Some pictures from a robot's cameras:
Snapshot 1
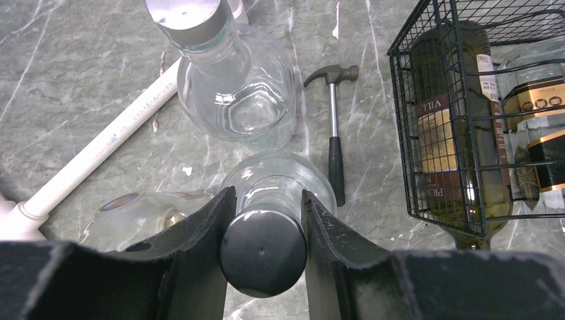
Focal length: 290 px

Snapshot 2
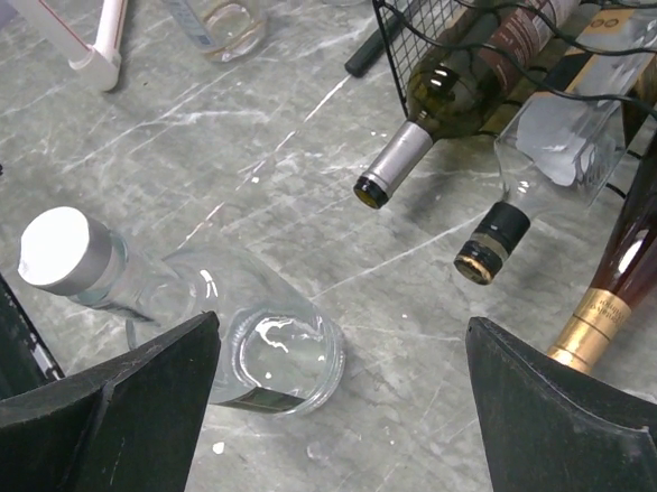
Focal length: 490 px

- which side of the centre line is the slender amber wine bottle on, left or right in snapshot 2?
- Right.
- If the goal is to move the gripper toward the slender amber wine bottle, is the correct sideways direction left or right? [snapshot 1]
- Right.
